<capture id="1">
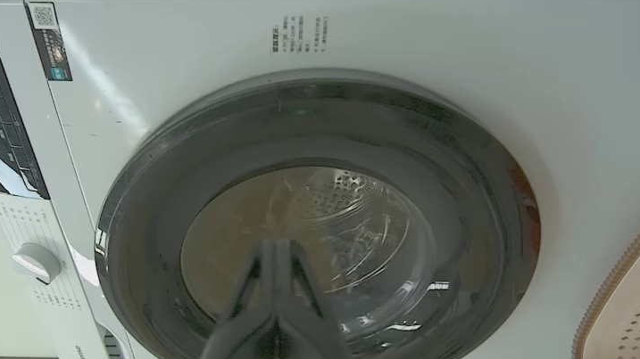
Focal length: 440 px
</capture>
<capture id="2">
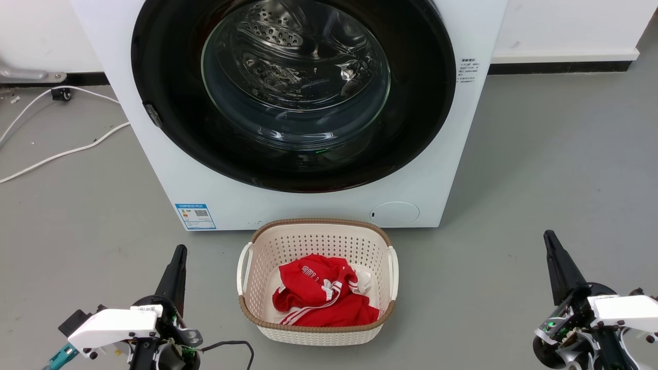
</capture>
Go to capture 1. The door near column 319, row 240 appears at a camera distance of 56.6 centimeters.
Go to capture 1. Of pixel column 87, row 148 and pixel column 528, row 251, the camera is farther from pixel column 528, row 251.
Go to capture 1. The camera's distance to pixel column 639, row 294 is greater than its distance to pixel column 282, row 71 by 11.9 centimeters.
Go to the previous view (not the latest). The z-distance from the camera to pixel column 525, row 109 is 44.7 centimeters.
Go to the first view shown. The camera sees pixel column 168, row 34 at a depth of 37.5 centimeters.
